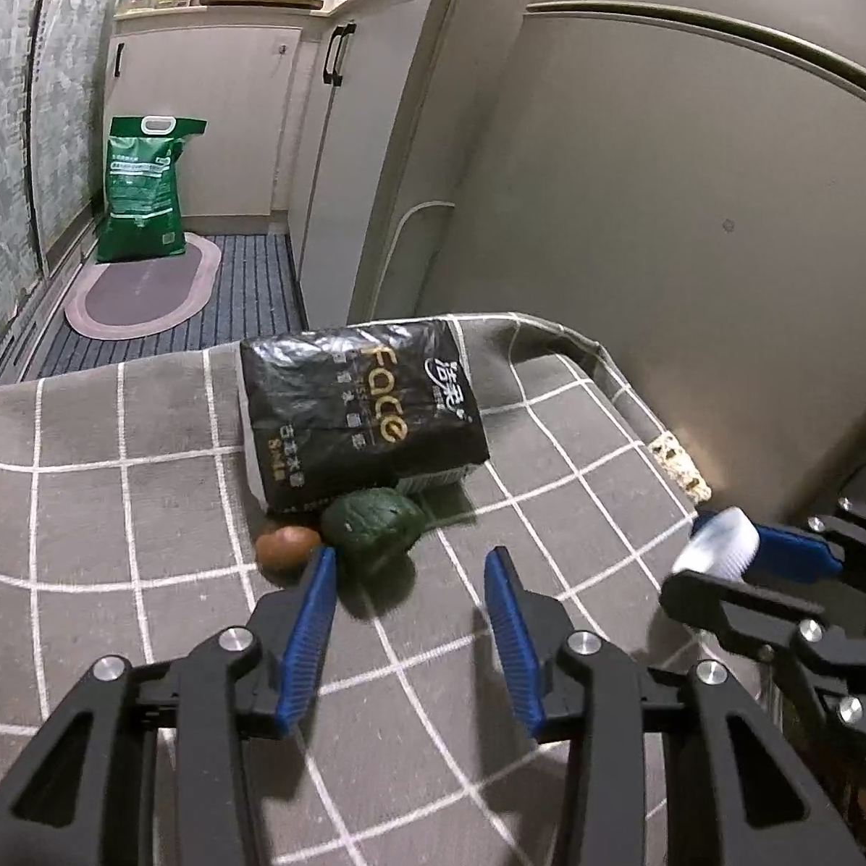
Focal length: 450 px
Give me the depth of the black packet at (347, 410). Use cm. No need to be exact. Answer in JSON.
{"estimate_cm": 13}

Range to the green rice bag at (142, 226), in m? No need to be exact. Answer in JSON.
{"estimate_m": 0.93}

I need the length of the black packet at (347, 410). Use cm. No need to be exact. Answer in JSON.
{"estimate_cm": 7}

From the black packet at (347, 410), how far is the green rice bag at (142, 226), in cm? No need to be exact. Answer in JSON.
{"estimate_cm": 120}

